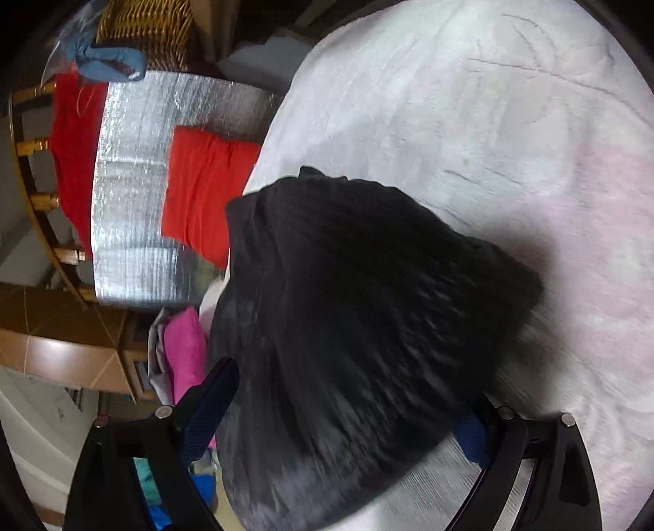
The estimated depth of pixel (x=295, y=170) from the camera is 0.27 m.
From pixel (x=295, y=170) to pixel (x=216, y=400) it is 0.26 m.
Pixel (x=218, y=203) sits 0.62 m from the camera.
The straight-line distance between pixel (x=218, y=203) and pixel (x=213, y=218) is 0.05 m.
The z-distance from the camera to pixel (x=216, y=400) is 0.09 m.
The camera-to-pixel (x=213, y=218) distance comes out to 0.65 m.
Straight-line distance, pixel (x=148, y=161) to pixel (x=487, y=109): 0.95 m.
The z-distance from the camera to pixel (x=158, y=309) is 0.98 m.
